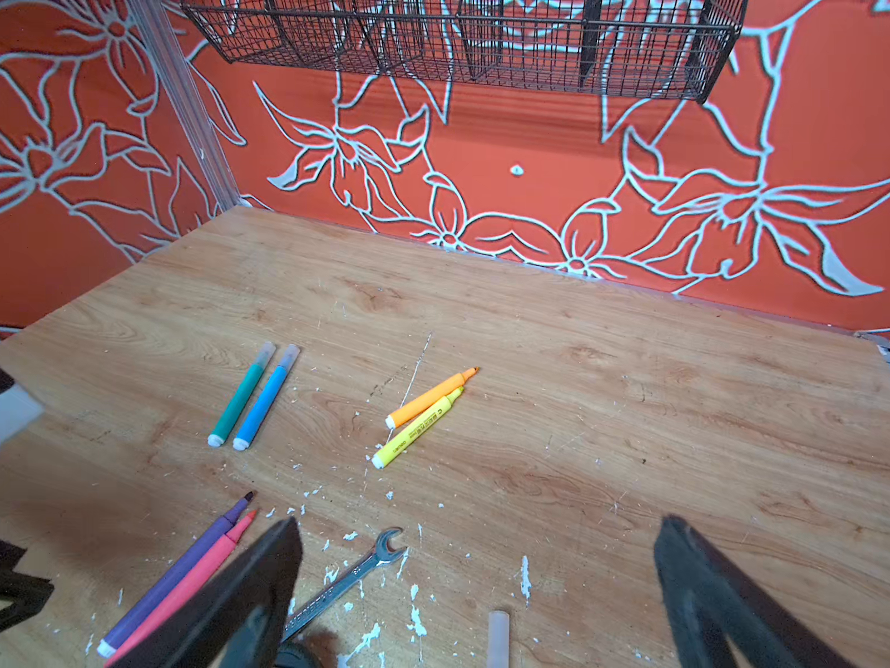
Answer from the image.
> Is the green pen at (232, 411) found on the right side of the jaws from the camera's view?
no
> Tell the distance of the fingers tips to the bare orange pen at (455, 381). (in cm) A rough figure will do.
34 cm
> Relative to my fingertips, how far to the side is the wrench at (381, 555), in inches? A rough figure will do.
3 in left
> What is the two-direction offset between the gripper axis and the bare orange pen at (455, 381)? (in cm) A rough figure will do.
2 cm left, 17 cm down
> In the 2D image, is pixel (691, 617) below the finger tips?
yes
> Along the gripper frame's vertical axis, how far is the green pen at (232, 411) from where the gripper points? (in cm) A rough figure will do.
18 cm down
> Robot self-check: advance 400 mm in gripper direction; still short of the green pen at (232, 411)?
no
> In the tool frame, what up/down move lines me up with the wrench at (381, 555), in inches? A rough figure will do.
9 in down
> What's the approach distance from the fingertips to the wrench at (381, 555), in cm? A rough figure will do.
14 cm
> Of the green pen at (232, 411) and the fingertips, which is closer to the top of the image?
the green pen at (232, 411)
